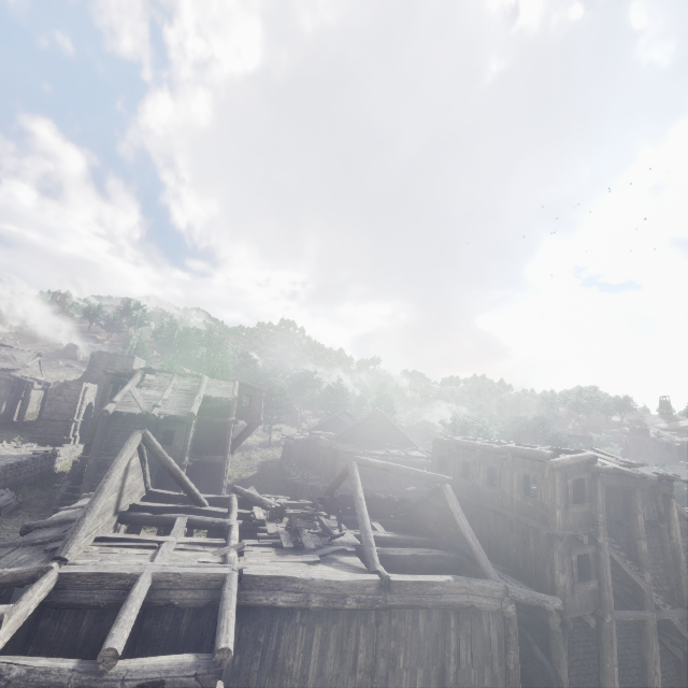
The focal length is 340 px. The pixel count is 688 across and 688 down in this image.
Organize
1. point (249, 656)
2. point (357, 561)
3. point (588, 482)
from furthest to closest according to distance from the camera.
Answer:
point (588, 482), point (357, 561), point (249, 656)

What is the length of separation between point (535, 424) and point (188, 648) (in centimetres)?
5372

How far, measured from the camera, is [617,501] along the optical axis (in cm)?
1750

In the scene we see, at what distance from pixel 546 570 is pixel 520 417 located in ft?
141

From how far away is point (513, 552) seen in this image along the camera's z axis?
15.2m

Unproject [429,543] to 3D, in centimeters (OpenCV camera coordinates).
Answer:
(397, 926, 1598)

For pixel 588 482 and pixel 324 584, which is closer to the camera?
pixel 324 584

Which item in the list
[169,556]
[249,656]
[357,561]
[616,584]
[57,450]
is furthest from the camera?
[57,450]

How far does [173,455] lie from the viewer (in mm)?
21906

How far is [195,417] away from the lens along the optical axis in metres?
22.1

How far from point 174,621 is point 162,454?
6.75m

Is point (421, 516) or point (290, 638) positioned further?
point (421, 516)

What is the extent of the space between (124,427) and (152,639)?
1519cm

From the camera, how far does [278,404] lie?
46.6 metres

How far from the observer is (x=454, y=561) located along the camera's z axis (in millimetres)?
13977

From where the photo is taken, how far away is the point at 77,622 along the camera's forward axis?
874cm

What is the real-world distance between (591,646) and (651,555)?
5811mm

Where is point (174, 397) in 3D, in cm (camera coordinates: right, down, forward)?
(-1177, 370, 2392)

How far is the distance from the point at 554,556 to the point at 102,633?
15142mm

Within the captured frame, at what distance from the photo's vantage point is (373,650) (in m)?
10.4

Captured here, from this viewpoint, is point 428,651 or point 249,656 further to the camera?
point 428,651

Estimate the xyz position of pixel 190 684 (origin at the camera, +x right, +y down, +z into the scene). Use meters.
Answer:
(-3.23, 7.17, 7.25)

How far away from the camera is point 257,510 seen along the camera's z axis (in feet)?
52.6
